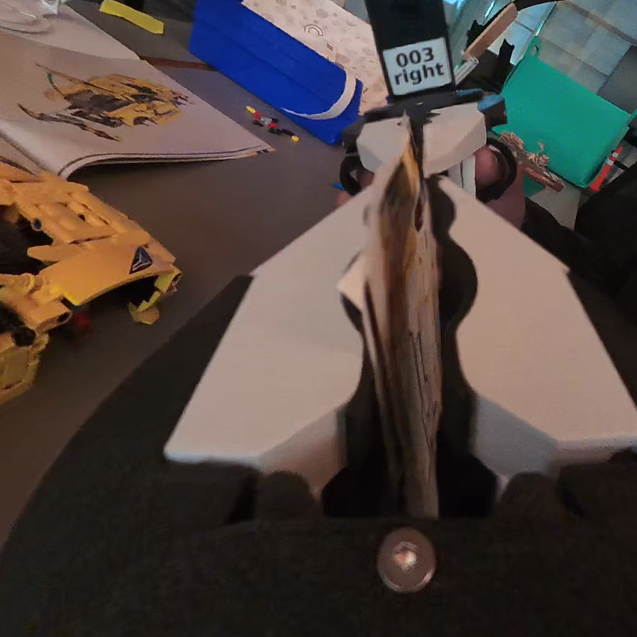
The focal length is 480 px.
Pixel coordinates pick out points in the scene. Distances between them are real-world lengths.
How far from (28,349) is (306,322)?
0.18 m

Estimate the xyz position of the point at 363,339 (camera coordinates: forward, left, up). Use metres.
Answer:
(0.085, -0.008, -0.003)

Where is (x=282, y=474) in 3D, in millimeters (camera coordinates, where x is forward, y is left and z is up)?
(67, 4, -19)

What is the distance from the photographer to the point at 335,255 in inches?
3.96

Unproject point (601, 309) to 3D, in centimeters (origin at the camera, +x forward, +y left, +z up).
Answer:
(7.9, -5.1, 0.1)

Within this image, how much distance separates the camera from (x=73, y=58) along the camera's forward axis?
492 mm

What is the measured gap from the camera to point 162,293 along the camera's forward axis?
0.944 ft

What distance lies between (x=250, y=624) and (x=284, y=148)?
0.57 metres

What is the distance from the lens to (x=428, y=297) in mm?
130

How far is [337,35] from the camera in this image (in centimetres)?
69.2

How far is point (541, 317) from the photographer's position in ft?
0.26

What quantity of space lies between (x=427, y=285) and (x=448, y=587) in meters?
0.09

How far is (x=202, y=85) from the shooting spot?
0.61 metres

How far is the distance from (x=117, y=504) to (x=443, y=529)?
0.04 metres

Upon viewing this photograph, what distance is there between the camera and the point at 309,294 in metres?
0.09

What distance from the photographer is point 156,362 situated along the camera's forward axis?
8.6 centimetres
